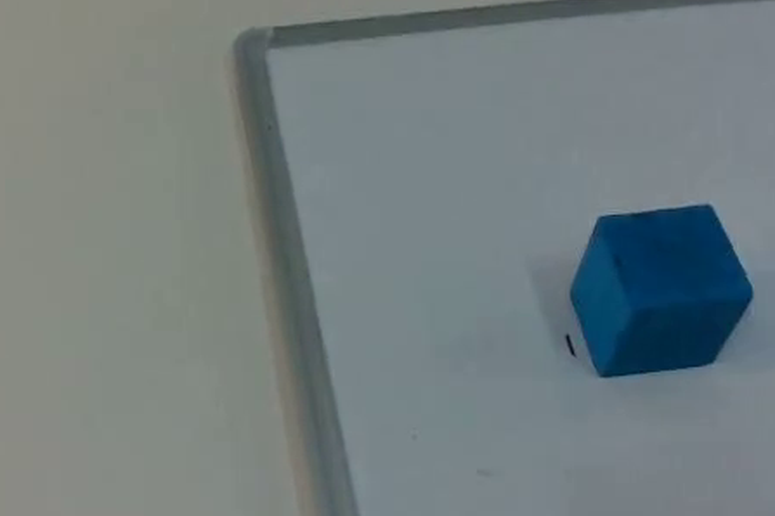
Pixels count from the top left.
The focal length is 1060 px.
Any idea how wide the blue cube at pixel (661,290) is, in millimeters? 74 millimeters
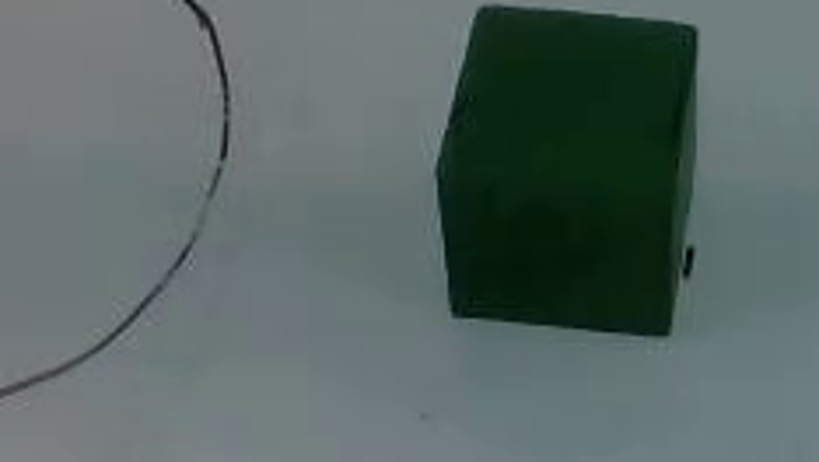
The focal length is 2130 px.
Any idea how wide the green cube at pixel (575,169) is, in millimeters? 51 millimeters
